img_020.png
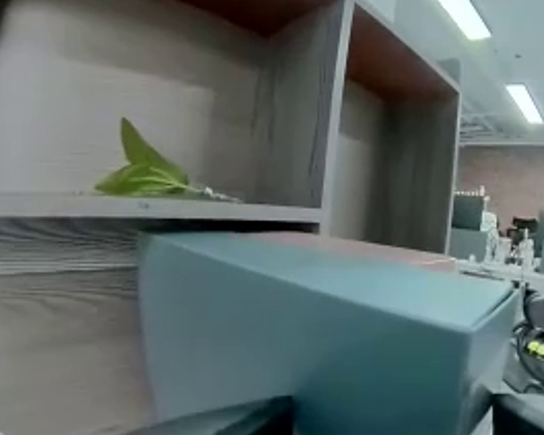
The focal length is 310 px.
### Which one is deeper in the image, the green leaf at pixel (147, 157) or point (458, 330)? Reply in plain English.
Of point (458, 330) and the green leaf at pixel (147, 157), the one sitting further away is the green leaf at pixel (147, 157).

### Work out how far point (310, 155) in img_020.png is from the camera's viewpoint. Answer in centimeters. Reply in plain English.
Looking through the camera, point (310, 155) in img_020.png is about 27.7 cm away.

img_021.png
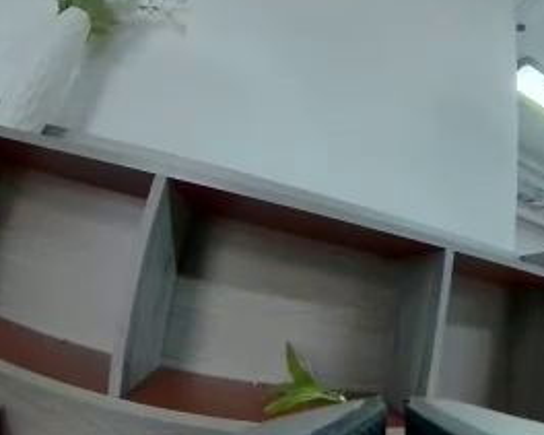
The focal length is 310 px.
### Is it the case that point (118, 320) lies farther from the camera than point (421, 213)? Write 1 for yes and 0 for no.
0

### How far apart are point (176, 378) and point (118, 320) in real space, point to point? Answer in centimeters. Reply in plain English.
Taking depth into account, point (176, 378) and point (118, 320) are 12.2 cm apart.

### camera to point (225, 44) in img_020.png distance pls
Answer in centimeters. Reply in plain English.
The depth at point (225, 44) in img_020.png is 34.0 cm.

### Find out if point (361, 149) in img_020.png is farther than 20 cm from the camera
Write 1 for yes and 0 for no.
1

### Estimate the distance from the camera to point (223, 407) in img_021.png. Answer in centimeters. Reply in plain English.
The distance between the camera and point (223, 407) in img_021.png comes out to 28.5 cm.

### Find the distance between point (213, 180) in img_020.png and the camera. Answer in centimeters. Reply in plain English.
Point (213, 180) in img_020.png has a depth from the camera of 35.0 cm.

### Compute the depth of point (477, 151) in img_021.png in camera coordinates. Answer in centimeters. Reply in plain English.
The camera is separated from point (477, 151) in img_021.png by 49.1 cm.

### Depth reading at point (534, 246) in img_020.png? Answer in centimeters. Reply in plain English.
The camera is separated from point (534, 246) in img_020.png by 159.7 cm.

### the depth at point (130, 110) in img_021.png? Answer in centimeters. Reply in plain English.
From the lens, point (130, 110) in img_021.png is about 46.8 cm away.

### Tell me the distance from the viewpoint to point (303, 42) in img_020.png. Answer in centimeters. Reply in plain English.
The depth at point (303, 42) in img_020.png is 29.8 cm.

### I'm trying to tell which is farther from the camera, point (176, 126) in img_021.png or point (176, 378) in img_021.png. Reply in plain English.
When point (176, 126) in img_021.png and point (176, 378) in img_021.png are compared by camera distance, the farther is point (176, 126) in img_021.png.

